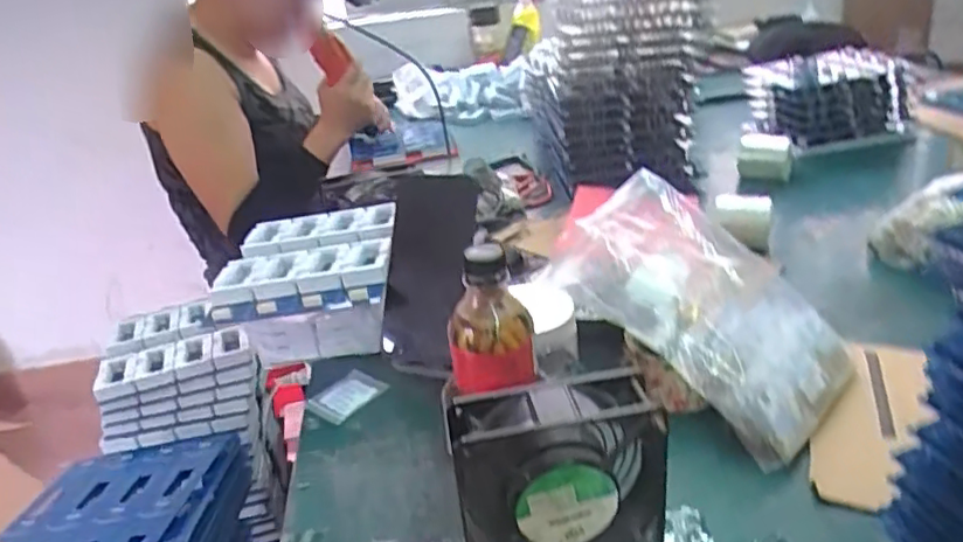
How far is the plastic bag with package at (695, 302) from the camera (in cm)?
58.4
